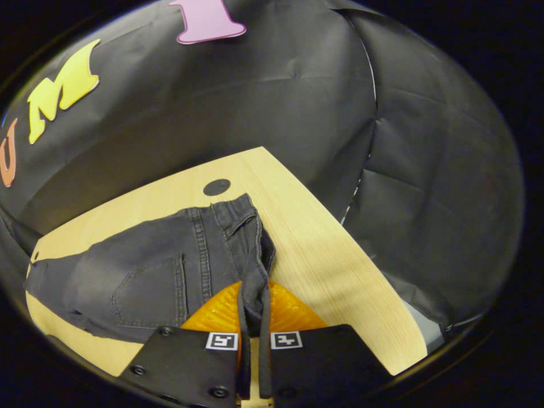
Input: Which of the two, the surface at <218, 336> or the surface at <172, 324>, is further from the camera?
A: the surface at <218, 336>
B: the surface at <172, 324>
Output: B
Input: Tell me the distance from the camera to the surface at <388, 123>.
A: 26.3 centimeters
B: 43.9 centimeters
Output: B
Input: Can you tell how far the surface at <367, 162> is from the camera?
A: 101.8 centimeters
B: 59.6 centimeters
Output: B
Input: Let me know the depth of the surface at <288, 195>.
A: 26.6 centimeters
B: 39.1 centimeters
C: 57.4 centimeters
Output: A
Input: Depth of the surface at <374, 126> from the viewer?
A: 32.2 centimeters
B: 48.3 centimeters
C: 21.5 centimeters
D: 14.3 centimeters
Output: B
